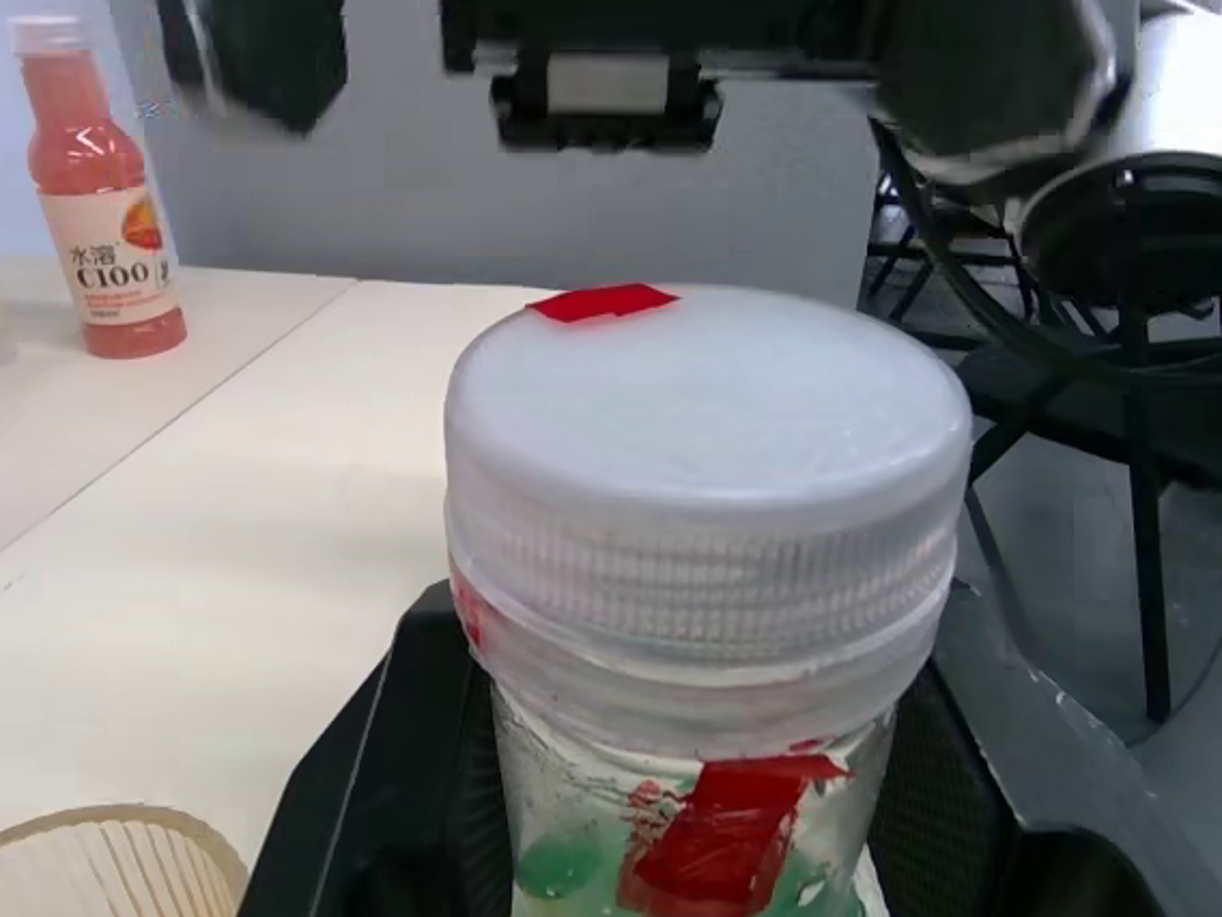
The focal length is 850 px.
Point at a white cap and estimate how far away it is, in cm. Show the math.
Location: (711, 444)
Endpoints: (448, 518), (956, 518)
Apparent span = 956 - 448 = 508 px
Actual span ≈ 3.6 cm
Depth = focal length × actual span / apparent span = 850 × 3.6 / 508 = 6.0 cm
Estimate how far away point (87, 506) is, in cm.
39.6
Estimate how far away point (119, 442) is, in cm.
44.6
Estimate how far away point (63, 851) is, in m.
0.154
